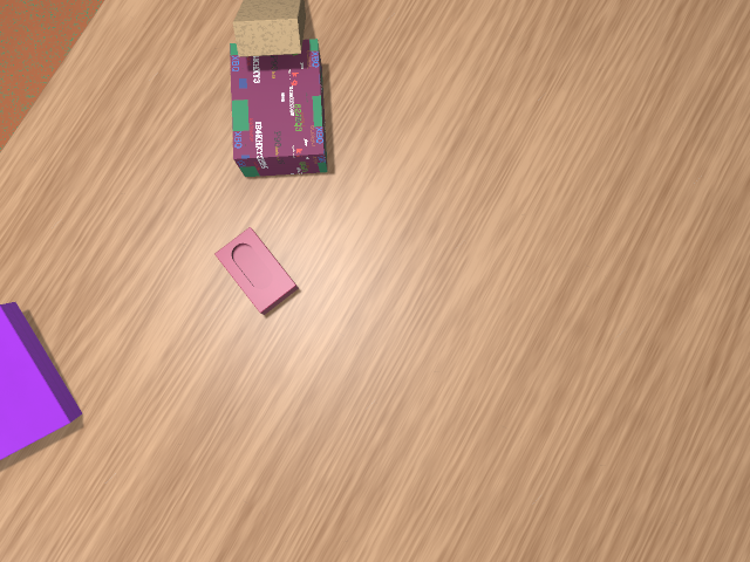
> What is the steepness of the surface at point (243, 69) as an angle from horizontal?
0 degrees.
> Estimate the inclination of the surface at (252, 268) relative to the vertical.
89 degrees.
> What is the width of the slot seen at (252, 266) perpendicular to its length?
2 cm.
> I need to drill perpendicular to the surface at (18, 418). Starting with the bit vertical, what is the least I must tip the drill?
13 degrees.
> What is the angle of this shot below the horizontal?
82 degrees.
